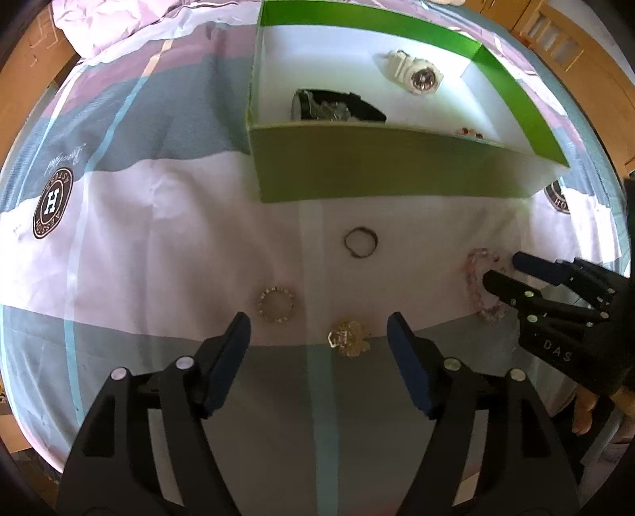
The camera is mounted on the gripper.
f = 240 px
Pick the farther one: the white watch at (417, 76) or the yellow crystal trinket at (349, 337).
the white watch
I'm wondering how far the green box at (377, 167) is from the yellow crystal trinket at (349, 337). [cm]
9.7 centimeters
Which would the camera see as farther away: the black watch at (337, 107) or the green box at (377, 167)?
the black watch
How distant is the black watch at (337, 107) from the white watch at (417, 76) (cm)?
10.7 centimeters
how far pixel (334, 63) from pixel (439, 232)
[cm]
20.9 centimeters
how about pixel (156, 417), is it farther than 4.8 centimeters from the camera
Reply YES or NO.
YES
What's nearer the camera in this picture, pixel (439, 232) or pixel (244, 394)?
pixel (244, 394)
